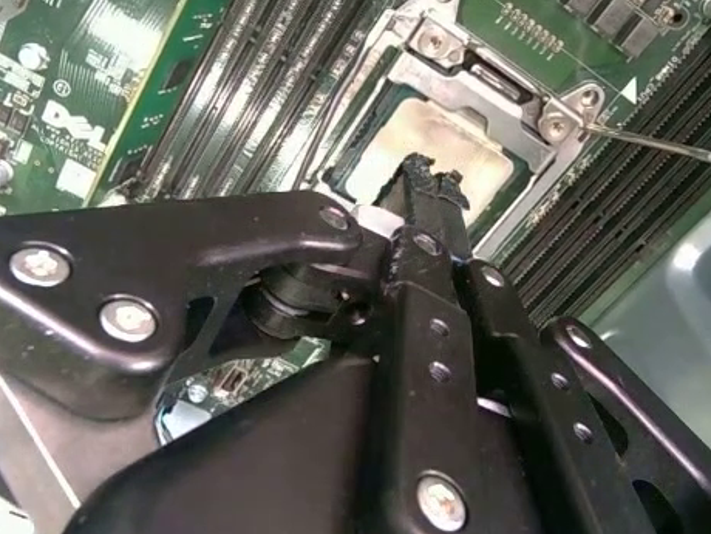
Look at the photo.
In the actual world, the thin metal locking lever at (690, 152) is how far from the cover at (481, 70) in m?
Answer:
~0.073 metres
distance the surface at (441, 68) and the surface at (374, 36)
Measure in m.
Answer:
~0.022 metres
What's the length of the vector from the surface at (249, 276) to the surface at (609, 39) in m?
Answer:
~0.138 metres
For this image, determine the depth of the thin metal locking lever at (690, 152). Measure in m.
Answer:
~0.189 metres
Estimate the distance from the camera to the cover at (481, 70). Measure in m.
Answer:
~0.177 metres
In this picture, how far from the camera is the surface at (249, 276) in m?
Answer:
~0.098 metres
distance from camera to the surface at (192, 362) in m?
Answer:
~0.096 metres
